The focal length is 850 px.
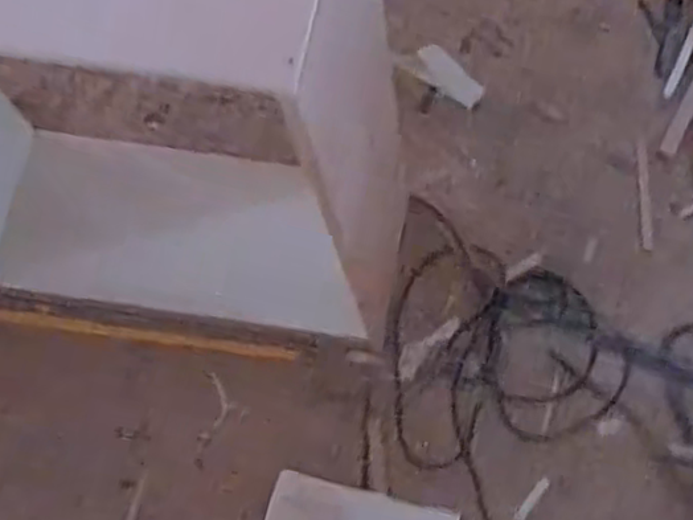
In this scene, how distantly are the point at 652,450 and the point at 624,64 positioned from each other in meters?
0.773

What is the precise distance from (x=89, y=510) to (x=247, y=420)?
0.962ft

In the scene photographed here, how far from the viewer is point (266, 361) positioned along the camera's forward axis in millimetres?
1512

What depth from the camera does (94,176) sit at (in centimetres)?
167.6

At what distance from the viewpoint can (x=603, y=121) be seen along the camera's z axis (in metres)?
1.626

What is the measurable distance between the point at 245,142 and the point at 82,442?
0.691 metres

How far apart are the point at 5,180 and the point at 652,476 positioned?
1218mm

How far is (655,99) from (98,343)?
1117mm

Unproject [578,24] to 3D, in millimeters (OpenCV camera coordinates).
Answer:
(471, -470, 1713)

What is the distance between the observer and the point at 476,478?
1.395 metres

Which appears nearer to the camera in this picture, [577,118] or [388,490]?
[388,490]

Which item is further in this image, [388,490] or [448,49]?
[448,49]

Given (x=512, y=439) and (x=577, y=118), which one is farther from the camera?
(x=577, y=118)

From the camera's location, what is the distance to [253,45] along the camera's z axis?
67.56 inches

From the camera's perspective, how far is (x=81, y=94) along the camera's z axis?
171.9cm

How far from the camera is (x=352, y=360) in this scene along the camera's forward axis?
148.1 centimetres

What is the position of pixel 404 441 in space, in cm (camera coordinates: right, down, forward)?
(10.2, 31.2, 144.5)

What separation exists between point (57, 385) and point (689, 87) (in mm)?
1277

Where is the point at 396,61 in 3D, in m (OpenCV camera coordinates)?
(0.102, -0.365, 1.641)

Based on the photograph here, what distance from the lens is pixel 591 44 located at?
1.694 m

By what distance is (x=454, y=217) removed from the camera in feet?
5.149
